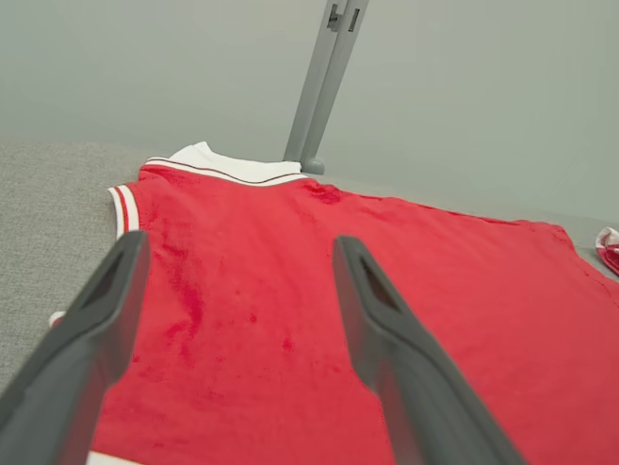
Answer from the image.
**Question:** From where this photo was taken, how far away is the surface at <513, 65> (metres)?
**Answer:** 0.829 m

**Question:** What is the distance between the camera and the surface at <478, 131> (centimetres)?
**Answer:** 88.8 cm

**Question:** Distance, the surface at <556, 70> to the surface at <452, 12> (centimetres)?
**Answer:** 23.6 cm

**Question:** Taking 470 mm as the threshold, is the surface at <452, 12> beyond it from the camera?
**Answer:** Yes

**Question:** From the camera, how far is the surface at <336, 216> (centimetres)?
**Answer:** 40.3 cm

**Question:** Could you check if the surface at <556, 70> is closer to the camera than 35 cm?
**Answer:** No

